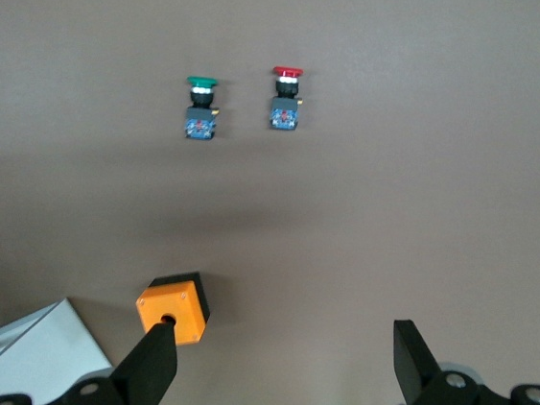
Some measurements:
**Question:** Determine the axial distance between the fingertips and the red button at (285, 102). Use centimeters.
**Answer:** 33.2 cm.

